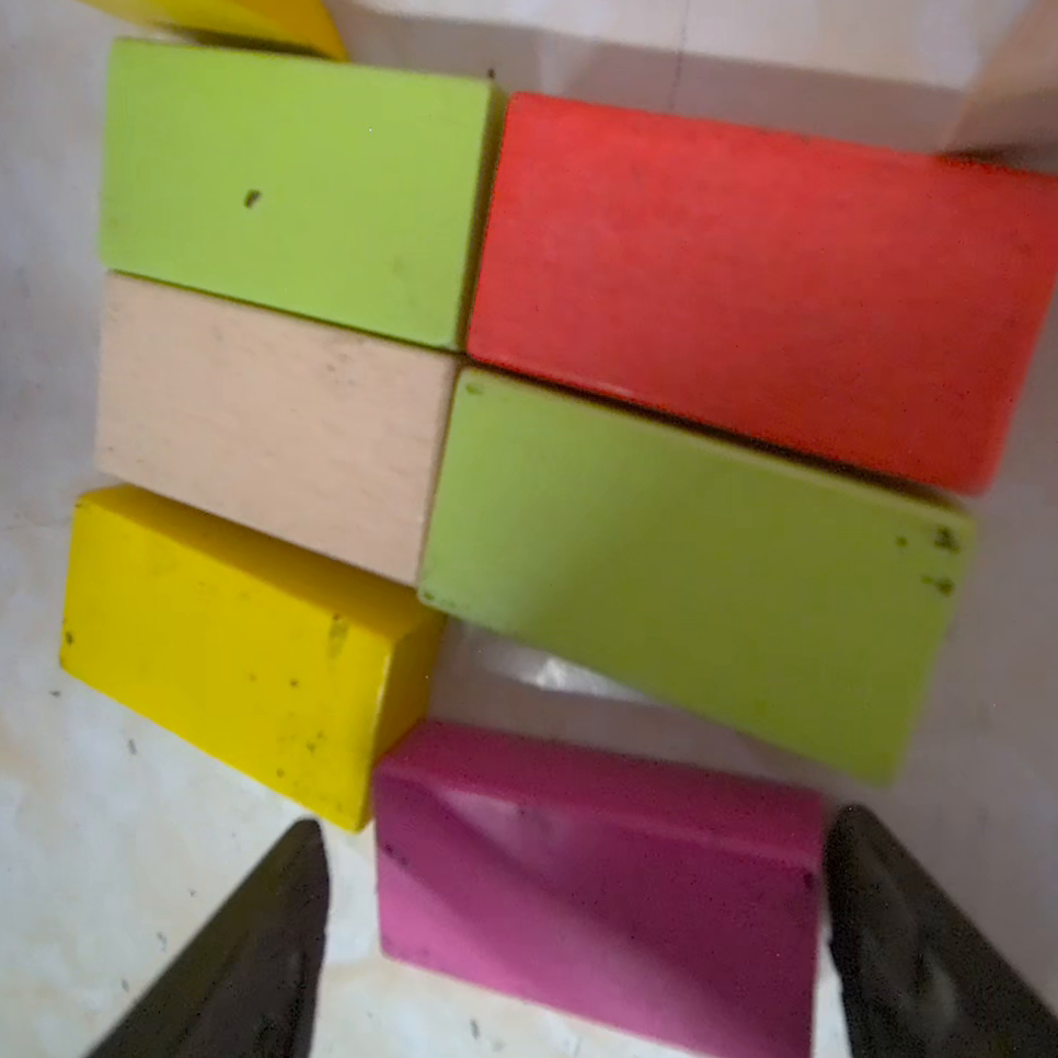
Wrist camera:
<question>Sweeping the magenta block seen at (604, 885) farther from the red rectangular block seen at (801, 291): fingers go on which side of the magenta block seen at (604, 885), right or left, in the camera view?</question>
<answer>Right.</answer>
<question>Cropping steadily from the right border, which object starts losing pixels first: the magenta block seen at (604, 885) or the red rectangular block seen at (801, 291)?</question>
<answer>The red rectangular block.</answer>
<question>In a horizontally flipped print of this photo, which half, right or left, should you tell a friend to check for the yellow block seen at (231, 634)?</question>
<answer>Right.</answer>
